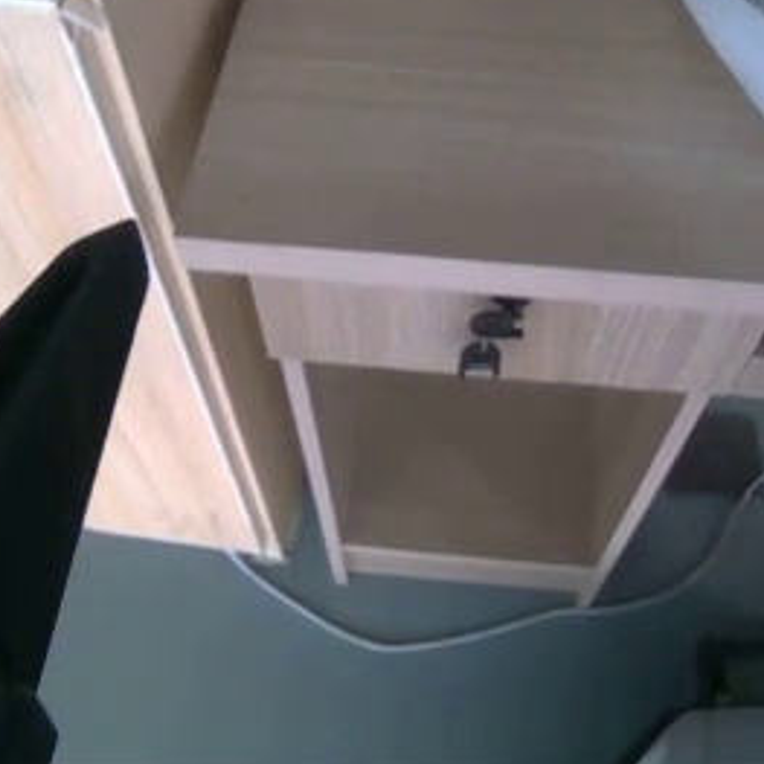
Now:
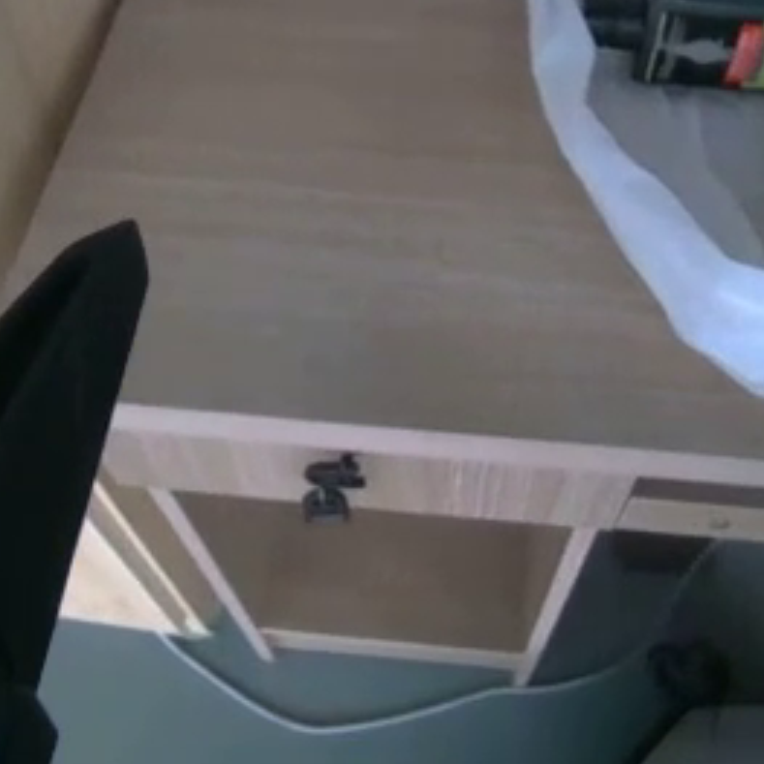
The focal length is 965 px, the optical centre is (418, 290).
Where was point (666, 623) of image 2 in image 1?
[722, 550]
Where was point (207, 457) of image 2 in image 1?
[365, 311]
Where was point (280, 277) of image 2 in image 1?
[447, 144]
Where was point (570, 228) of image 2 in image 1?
[704, 106]
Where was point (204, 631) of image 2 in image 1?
[280, 556]
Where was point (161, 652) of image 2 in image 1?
[236, 575]
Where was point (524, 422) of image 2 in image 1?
[681, 263]
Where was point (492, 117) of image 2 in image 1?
[623, 14]
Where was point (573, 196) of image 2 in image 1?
[704, 79]
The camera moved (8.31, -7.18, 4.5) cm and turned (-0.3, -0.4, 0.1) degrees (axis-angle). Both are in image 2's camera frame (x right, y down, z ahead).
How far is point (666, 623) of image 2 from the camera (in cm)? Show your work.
In image 1: (722, 550)
Lens distortion: small
With the camera's turn undone = (722, 550) rotated by (0.3, 0.4, -0.1) degrees = (729, 545)
Shift in y = 545 − 623 = -78 px
Pixels from centre = 545 − 290 = 255 px
Depth = (focal length × move down − pixels from centre × move ahead) / shift = (965 × (-7.18) − 255 × 4.5) / (-78) = (-6928.7 − 1147.5) / (-78) = -8076.2 / (-78) = 103.5 cm
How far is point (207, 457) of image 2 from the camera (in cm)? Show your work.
In image 1: (365, 311)
Lens distortion: small
With the camera's turn undone = (365, 311) rotated by (0.3, 0.4, -0.1) degrees = (372, 306)
Shift in x = 372 − 207 = 165 px
Pixels from centre = 372 − 418 = -46 px
Depth = (focal length × move right − pixels from centre × move ahead) / shift = (965 × 8.31 − (-46) × 4.5) / 165 = (8019.15 − (-207)) / 165 = 8226.15 / 165 = 49.9 cm
